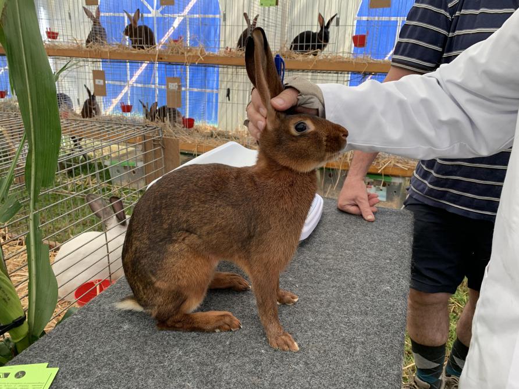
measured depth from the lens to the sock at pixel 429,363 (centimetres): 120.8
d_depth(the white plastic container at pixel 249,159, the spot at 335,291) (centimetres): 28.6
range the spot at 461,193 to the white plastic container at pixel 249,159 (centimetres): 45.6
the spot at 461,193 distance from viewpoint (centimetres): 104.8
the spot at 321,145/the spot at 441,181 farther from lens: spot at 441,181
